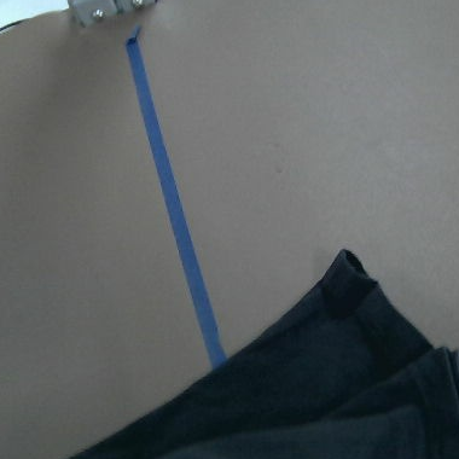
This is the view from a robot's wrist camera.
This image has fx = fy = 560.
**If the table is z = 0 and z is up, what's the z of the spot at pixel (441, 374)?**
Its height is 2.0 centimeters.

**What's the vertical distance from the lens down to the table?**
It's 30.9 centimeters up.

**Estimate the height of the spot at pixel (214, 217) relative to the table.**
Its height is 0.0 centimeters.

